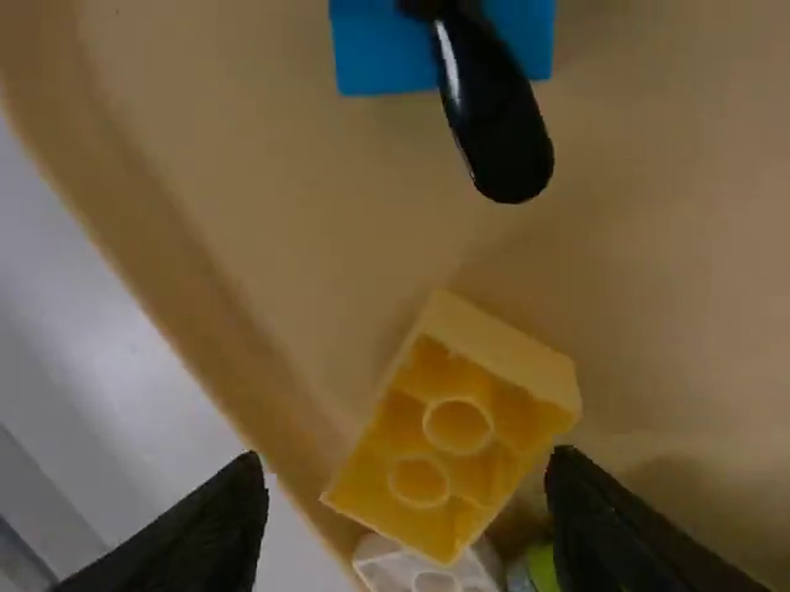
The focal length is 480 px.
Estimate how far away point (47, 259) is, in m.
0.13
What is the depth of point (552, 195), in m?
0.10
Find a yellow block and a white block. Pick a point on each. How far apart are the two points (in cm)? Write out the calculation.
Yellow block: at (457, 426), depth ~ 9.5 cm
White block: at (420, 570), depth ~ 11.9 cm
Gap in the image plane ~ 4.3 cm
Depth gap = 11.9 - 9.5 = 2.4 cm
Straight-line distance = sqrt(gap in the image plane**2 + depth gap**2) = sqrt(4.3**2 + 2.4**2) = 4.9 cm
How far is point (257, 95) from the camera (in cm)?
10.0
